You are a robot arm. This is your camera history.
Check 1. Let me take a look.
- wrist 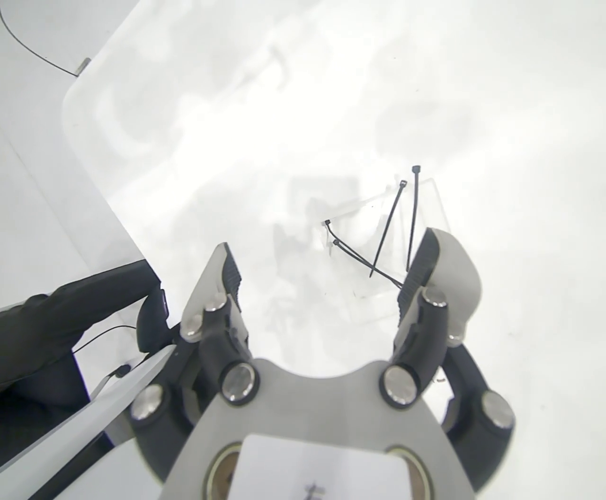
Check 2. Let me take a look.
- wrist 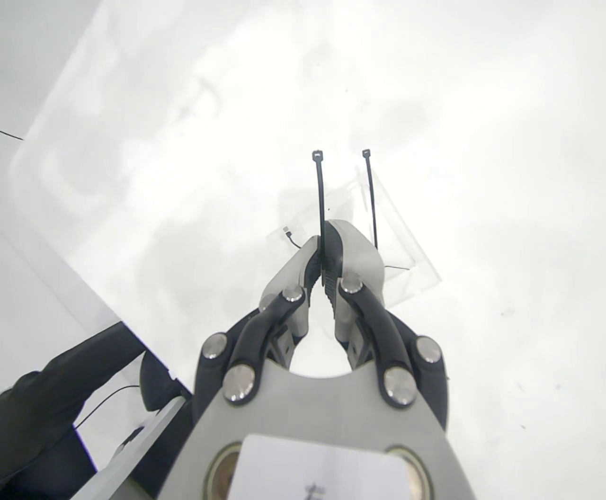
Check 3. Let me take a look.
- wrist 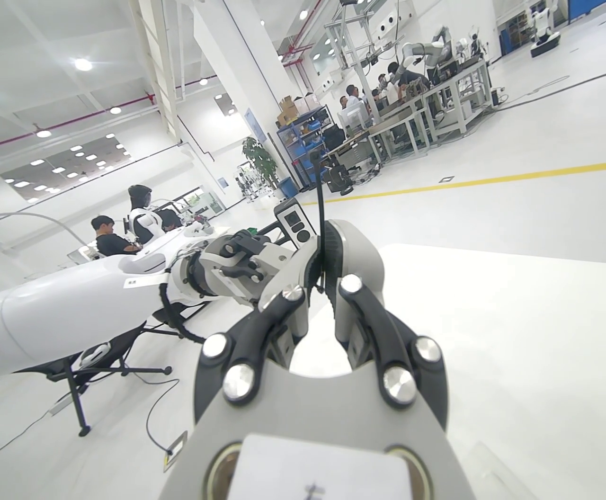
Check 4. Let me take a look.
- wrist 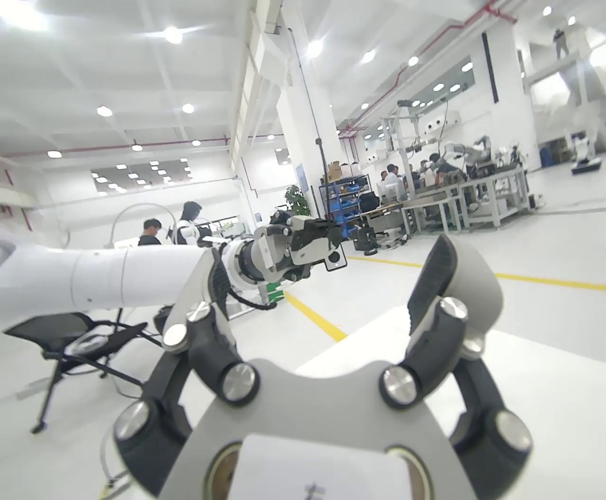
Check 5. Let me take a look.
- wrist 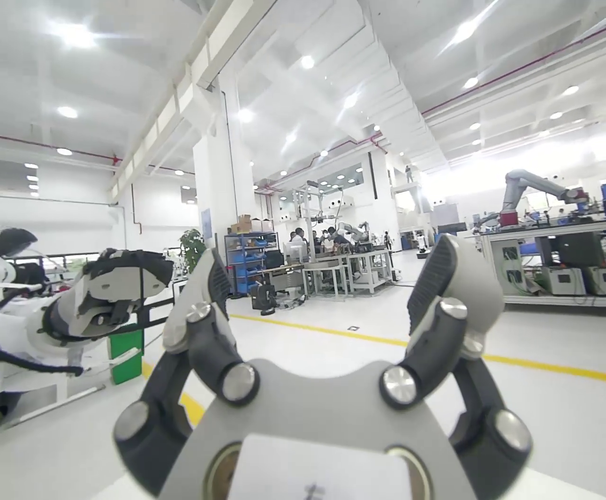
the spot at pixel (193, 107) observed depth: 175.9 in
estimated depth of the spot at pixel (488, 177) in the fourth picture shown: 124.5 in
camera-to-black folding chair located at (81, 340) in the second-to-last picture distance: 68.7 in
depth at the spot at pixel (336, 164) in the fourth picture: 178.1 in
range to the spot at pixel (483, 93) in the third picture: 134.7 in
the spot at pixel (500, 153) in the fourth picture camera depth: 138.1 in
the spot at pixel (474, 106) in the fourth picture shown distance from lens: 198.6 in
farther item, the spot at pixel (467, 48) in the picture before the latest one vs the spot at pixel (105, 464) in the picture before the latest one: The spot at pixel (467, 48) in the picture before the latest one
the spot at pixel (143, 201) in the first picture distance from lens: 9.1 in
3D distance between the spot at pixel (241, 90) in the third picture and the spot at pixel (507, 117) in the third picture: 174.3 in
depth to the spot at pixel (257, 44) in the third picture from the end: 155.5 in
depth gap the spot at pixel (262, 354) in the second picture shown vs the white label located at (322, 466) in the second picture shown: 0.9 in
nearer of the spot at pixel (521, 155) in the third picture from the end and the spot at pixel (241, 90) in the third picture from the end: The spot at pixel (521, 155) in the third picture from the end
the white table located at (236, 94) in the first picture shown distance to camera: 8.0 in
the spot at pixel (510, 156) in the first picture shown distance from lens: 6.8 in
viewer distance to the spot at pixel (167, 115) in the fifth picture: 189.7 in
